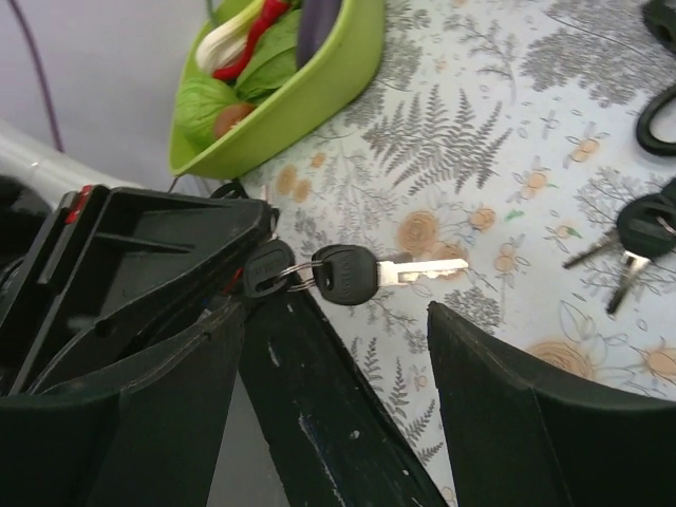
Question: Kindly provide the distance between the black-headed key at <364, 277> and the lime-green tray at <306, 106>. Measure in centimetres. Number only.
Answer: 32.4

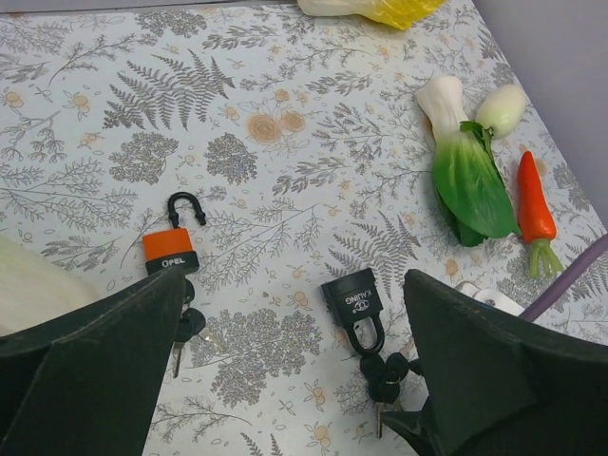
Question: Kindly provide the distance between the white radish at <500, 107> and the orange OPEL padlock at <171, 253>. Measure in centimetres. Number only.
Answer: 48.6

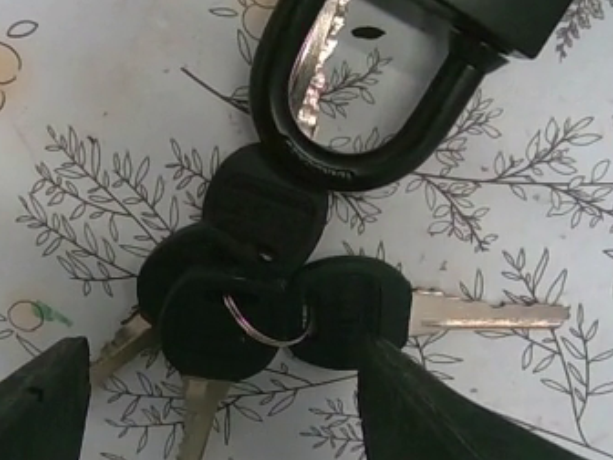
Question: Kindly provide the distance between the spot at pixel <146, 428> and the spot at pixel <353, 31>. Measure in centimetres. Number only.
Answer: 10.4

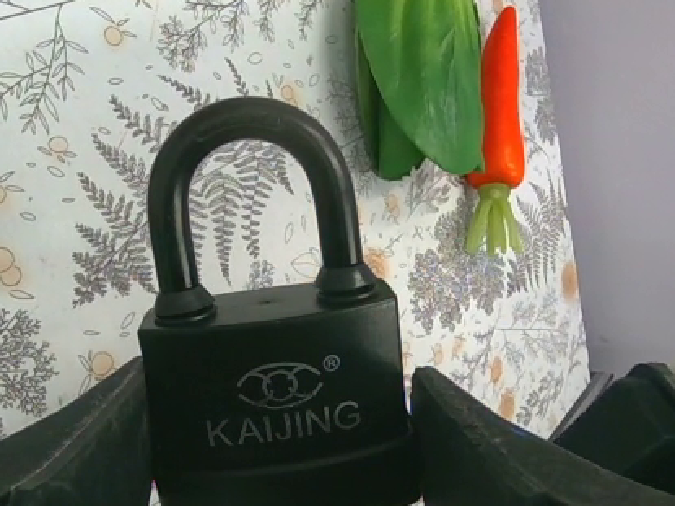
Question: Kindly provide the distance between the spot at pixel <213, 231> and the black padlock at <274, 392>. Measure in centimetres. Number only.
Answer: 19.8

